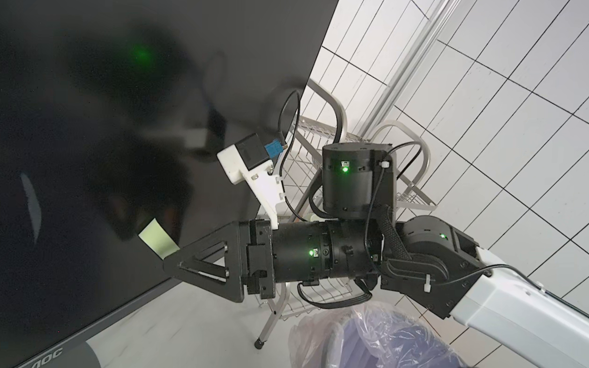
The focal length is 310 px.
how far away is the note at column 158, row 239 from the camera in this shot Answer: Roughly 27.0 cm
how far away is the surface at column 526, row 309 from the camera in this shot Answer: Roughly 23.8 cm
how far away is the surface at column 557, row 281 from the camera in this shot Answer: Roughly 61.3 cm
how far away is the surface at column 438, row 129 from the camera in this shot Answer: Roughly 77.5 cm
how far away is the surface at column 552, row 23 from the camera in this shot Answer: Roughly 63.9 cm
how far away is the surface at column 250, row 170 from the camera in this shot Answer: Roughly 27.0 cm
